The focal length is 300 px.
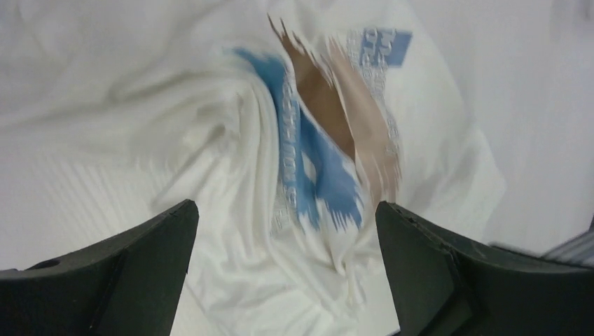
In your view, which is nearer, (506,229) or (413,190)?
(413,190)

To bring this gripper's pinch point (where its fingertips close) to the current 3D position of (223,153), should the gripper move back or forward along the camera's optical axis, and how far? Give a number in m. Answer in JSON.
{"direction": "forward", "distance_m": 0.110}

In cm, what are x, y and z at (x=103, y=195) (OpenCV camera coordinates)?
(-15.2, 2.1, 23.6)

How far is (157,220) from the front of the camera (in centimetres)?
11.1

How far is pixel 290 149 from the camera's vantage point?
27.8 centimetres

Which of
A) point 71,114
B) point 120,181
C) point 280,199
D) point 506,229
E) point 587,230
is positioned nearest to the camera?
point 71,114

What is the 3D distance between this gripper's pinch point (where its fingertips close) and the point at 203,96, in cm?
13.5

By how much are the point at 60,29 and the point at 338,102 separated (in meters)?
0.211

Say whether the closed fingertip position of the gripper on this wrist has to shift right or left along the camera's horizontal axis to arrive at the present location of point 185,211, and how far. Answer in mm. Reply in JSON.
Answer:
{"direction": "left", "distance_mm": 45}

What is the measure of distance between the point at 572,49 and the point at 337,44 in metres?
0.330

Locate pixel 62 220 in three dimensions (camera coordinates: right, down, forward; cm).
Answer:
(-18.1, 4.0, 23.1)

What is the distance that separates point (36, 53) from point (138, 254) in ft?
0.614

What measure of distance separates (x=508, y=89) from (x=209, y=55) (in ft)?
1.127

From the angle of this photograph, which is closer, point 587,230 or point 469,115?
point 469,115

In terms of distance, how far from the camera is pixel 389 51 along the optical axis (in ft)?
0.924

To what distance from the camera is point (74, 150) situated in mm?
218

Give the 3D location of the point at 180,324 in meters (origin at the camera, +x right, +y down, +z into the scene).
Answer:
(-0.119, 0.159, 0.306)

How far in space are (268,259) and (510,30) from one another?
0.359 meters

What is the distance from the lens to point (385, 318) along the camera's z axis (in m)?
0.434

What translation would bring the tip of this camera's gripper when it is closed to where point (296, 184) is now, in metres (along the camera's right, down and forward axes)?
(0.003, -0.003, 0.141)

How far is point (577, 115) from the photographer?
42.7 cm

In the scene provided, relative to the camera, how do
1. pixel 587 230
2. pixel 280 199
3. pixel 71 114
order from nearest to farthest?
pixel 71 114 → pixel 280 199 → pixel 587 230

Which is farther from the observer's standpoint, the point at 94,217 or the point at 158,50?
the point at 94,217

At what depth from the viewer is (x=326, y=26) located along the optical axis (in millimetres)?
252

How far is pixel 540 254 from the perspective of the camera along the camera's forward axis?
0.541 meters

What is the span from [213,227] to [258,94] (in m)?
0.127

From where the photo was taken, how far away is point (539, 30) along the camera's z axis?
341 mm
